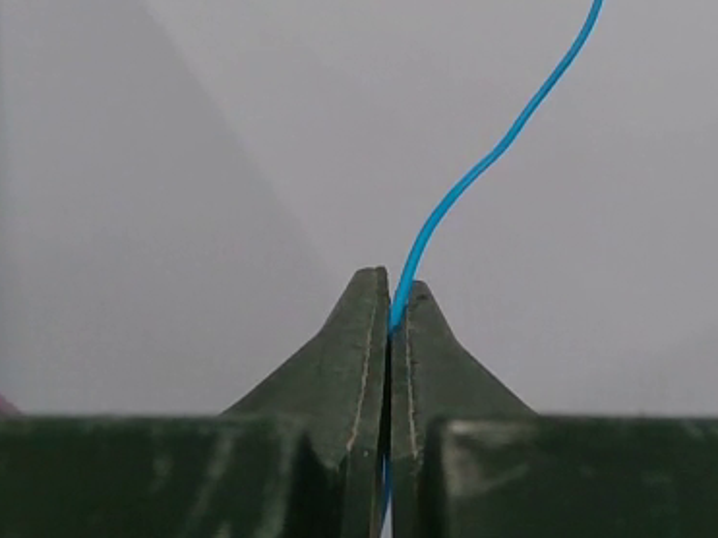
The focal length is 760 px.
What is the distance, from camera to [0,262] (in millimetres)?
865

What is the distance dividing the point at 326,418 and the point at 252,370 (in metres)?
0.700

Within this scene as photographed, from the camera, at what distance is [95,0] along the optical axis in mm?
789

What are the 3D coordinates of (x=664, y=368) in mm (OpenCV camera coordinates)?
(254, 83, 624)

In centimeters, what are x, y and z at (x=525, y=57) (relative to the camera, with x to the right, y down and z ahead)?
(14.5, -18.4, 64.0)

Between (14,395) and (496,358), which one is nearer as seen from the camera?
(496,358)

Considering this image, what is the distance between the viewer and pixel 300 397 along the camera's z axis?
88 millimetres

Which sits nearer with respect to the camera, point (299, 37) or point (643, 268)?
point (643, 268)

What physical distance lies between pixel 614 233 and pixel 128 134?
1.629ft

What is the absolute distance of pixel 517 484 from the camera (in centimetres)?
3.4

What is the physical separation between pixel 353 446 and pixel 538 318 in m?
0.608

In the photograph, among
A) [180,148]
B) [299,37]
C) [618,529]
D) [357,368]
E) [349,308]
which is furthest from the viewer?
[180,148]

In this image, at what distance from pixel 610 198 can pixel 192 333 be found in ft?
1.416

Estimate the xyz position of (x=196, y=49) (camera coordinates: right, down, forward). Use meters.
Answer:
(-0.164, -0.222, 0.758)

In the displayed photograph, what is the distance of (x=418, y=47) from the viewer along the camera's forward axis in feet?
2.220

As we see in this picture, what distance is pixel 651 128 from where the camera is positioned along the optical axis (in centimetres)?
60.7

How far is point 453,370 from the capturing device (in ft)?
0.316

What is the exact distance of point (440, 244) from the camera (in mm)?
685

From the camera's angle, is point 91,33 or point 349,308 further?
point 91,33

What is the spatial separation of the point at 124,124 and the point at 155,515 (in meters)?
0.812

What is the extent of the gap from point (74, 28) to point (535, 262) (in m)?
0.540

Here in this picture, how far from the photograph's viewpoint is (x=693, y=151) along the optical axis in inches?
23.47

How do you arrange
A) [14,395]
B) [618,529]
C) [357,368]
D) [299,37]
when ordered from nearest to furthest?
1. [618,529]
2. [357,368]
3. [299,37]
4. [14,395]
